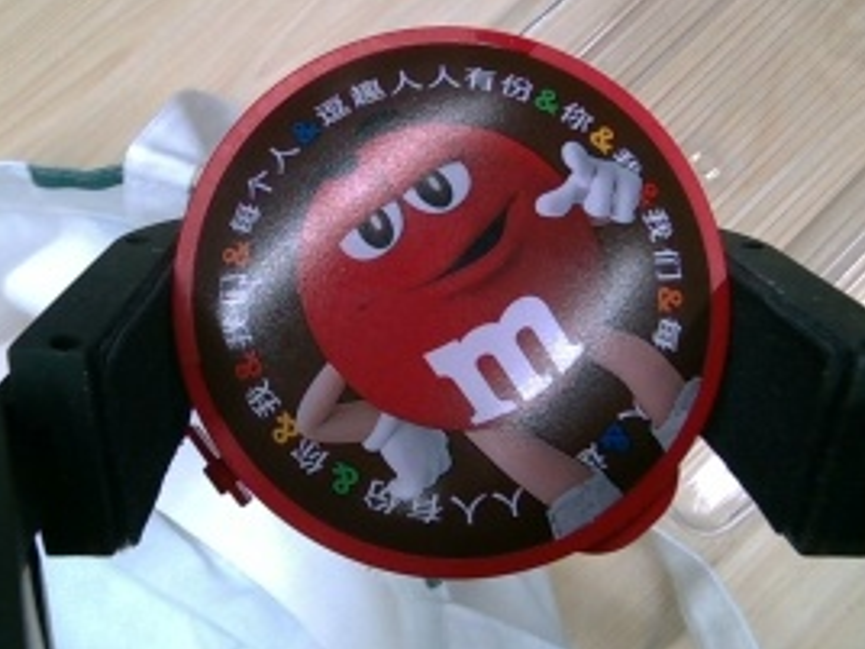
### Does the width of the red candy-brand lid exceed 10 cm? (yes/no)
no

